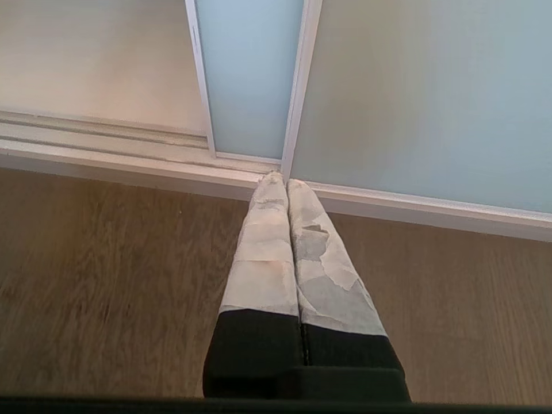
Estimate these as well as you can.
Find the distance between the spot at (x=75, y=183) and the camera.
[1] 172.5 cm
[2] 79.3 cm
[2] 79.3 cm
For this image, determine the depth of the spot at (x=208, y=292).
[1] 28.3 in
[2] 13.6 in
[1] 28.3 in
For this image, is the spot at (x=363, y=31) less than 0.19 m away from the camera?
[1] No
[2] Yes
[1] No
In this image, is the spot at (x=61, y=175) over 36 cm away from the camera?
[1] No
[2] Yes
[2] Yes
